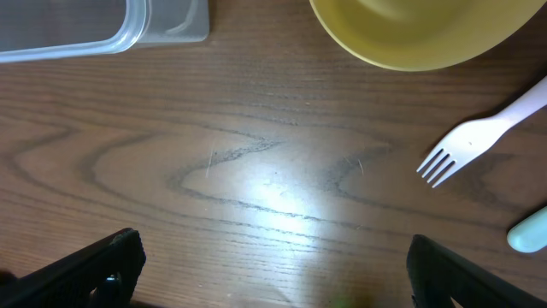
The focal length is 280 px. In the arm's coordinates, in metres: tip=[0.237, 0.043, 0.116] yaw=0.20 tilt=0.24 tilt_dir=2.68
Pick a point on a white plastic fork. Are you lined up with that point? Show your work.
White plastic fork: pixel (479, 140)
Spot straight below the gripper: (303, 151)
Offset right in the image ≈ 0.119 m
Offset up in the image ≈ 0.017 m
Image right, in the arm's axes = (cos(yaw), sin(yaw)) = (cos(0.20), sin(0.20)) = (0.980, 0.199)
Image up, in the arm's axes = (-sin(yaw), cos(yaw)) = (-0.199, 0.980)
Move = offset right · image right + offset up · image up = 0.119 · (0.980, 0.199) + 0.017 · (-0.199, 0.980) = (0.113, 0.040) m
New position = tip + move = (0.237, 0.043) + (0.113, 0.040) = (0.350, 0.083) m
Distance to move = √(0.113² + 0.040²) = 0.120 m
Lined up (within 0.02 m)? 0.120 ≥ 0.02, so no
